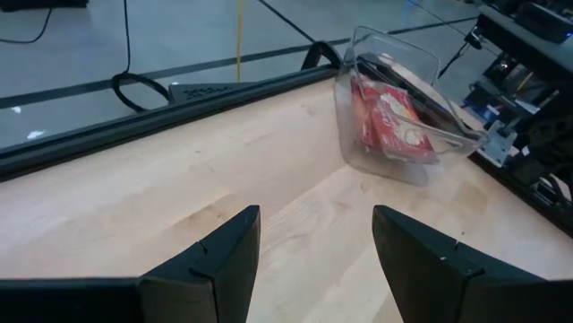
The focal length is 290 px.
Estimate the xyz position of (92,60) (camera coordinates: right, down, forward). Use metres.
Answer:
(-1.132, -0.601, 1.657)

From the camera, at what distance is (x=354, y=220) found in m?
0.348

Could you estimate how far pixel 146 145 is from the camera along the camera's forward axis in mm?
321

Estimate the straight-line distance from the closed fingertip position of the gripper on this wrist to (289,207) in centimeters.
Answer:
22.2

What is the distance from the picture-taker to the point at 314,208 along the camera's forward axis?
1.116ft

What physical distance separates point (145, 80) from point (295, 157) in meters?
1.308

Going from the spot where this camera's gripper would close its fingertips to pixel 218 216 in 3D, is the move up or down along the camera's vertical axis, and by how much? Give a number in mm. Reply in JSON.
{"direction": "down", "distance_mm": 33}

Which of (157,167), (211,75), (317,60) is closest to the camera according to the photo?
(157,167)

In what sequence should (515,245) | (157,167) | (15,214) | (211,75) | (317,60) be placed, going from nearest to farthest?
(15,214), (157,167), (515,245), (317,60), (211,75)

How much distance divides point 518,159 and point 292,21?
9.319ft

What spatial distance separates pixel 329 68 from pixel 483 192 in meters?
0.340

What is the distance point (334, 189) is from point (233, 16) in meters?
2.646

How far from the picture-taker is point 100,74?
1608 millimetres

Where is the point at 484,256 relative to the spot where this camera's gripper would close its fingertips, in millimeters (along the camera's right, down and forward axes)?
(36, 2, -42)

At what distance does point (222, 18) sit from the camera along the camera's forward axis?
98.20 inches

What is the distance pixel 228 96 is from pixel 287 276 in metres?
0.248

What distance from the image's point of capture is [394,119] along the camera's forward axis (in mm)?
452

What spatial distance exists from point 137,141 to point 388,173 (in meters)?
0.328

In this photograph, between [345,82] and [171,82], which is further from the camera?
[171,82]

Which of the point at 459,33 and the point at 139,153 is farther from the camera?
the point at 459,33

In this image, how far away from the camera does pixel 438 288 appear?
6.8 centimetres

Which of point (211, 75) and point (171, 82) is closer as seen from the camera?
point (171, 82)

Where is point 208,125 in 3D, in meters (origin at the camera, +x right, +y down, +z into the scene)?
(-0.103, -0.051, 0.372)

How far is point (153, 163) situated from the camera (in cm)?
30.9

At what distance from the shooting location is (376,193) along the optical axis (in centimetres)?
39.0

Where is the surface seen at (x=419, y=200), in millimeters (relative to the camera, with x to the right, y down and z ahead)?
(184, 50, 408)

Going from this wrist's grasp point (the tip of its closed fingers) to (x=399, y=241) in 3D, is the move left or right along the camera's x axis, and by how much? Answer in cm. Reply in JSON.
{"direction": "right", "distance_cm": 2.3}
